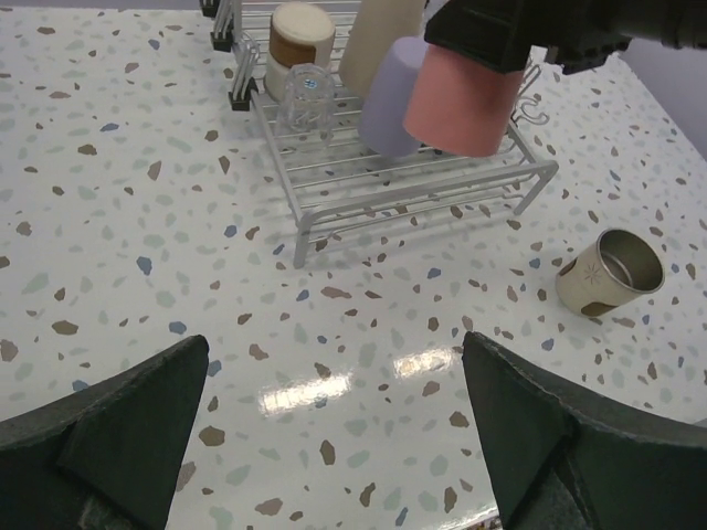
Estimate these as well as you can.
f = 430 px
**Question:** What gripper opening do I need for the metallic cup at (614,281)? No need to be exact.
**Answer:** approx. 7 cm

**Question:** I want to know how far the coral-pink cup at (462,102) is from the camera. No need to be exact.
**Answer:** approx. 29 cm

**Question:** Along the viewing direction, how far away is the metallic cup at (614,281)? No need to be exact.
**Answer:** approx. 42 cm

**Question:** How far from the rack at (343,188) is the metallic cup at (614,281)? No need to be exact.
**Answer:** approx. 31 cm

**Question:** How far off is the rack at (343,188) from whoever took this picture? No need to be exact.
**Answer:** approx. 51 cm

